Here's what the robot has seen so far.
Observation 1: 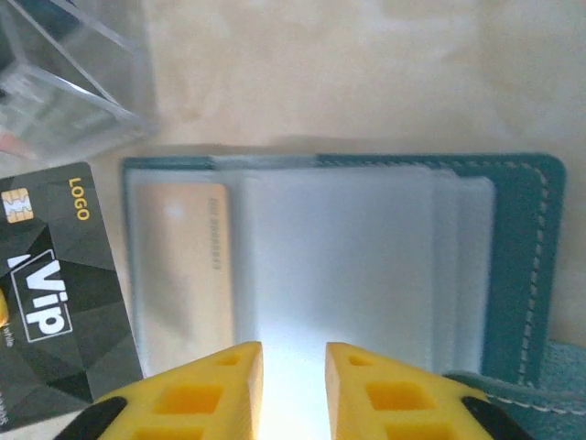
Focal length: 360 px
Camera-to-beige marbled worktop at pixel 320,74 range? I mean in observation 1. about 4.1 inches
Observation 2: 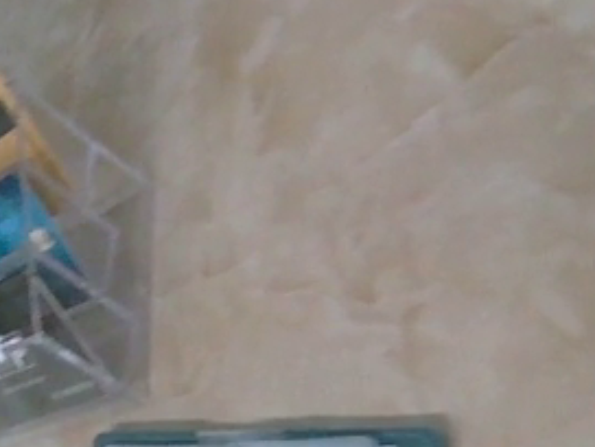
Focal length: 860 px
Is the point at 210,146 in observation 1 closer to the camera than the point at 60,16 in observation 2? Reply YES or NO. YES
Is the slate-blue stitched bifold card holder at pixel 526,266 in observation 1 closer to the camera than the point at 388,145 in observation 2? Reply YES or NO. YES
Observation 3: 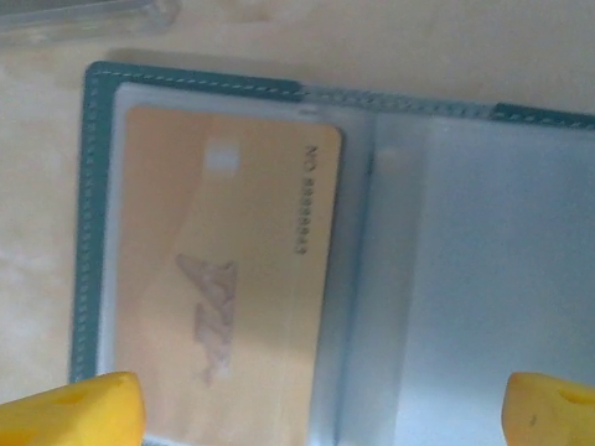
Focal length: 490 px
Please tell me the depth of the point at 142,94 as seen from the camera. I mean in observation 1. about 5.9 inches
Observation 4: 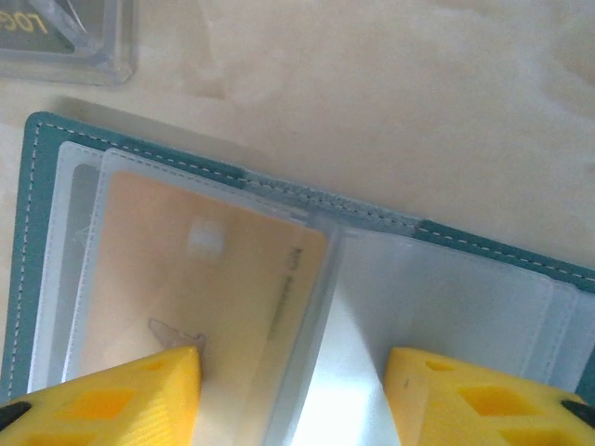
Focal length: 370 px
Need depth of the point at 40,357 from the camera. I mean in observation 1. about 4.8 inches
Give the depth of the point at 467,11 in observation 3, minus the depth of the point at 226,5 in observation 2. -10.4 inches
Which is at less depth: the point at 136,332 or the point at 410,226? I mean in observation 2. the point at 410,226
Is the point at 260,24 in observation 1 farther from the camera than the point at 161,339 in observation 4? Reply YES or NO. YES
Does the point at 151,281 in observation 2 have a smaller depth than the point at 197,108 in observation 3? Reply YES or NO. NO
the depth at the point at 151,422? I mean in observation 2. about 12.7 inches
